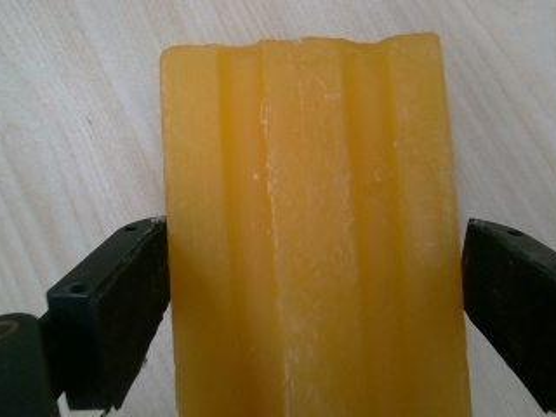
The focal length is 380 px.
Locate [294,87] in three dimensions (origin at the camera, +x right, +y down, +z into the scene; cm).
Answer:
(0.3, -2.5, 7.9)

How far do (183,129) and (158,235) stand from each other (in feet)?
0.078

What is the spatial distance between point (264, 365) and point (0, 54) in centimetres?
12.6

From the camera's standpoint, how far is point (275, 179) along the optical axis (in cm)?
7.8

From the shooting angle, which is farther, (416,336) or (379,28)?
(379,28)

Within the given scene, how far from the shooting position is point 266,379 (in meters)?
0.077

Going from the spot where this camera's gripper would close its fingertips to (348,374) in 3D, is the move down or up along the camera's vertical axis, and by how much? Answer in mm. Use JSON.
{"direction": "down", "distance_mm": 26}

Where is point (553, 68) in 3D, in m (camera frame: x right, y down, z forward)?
(0.092, -0.047, 0.125)

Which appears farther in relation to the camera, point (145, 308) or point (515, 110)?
point (515, 110)

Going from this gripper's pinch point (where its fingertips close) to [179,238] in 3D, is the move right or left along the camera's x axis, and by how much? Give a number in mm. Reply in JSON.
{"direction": "left", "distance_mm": 30}

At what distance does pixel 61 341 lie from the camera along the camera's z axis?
0.204ft

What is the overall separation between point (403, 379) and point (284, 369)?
1.01 inches

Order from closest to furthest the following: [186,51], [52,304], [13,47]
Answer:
[52,304]
[186,51]
[13,47]

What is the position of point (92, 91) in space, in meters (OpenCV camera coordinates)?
(-0.060, -0.038, 0.120)

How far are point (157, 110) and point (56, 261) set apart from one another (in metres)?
0.058

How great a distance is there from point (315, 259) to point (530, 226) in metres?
0.090

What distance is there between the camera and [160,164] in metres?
0.121

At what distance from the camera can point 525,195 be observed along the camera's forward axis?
0.409 feet

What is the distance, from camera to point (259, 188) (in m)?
0.079

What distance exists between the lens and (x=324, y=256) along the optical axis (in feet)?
0.254

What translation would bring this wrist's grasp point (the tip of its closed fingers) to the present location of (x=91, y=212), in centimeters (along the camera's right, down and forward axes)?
(-6.8, -0.7, 0.7)

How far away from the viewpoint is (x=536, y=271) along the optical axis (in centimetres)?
7.0

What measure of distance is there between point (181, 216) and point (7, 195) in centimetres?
7.6

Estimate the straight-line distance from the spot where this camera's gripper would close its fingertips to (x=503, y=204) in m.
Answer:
0.068

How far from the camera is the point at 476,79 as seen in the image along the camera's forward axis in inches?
4.90

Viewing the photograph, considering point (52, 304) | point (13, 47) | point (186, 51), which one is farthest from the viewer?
point (13, 47)

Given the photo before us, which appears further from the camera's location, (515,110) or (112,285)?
(515,110)
